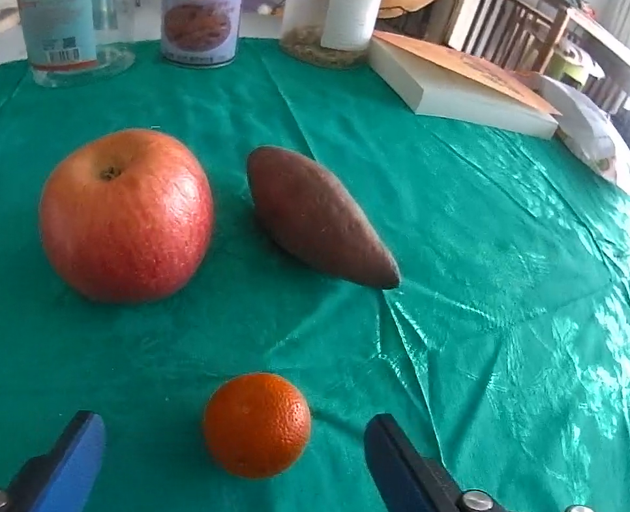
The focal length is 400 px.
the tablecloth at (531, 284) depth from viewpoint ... 22.1 cm
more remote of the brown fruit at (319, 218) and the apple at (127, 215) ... The brown fruit
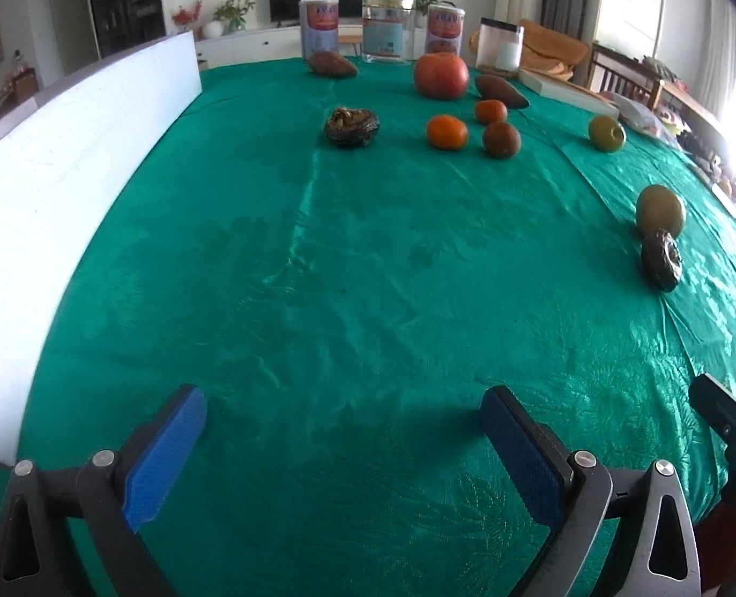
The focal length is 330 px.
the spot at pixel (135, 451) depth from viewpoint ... 6.4 cm
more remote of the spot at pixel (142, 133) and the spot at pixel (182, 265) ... The spot at pixel (142, 133)
